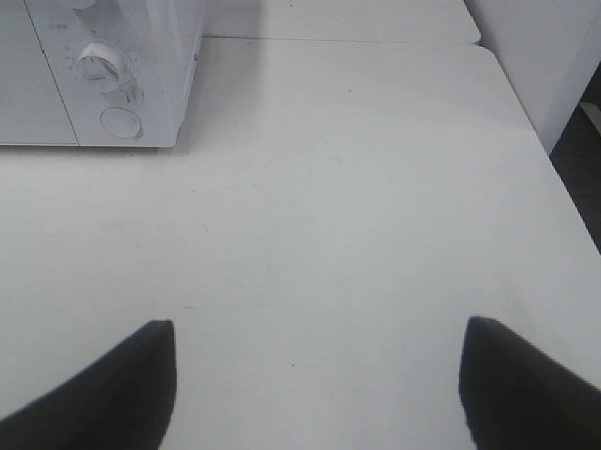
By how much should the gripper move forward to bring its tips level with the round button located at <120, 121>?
It's 385 mm.

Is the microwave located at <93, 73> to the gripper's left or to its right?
Going by the photo, left.

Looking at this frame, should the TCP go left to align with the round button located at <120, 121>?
Yes

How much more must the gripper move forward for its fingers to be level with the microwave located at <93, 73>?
Roughly 342 mm.

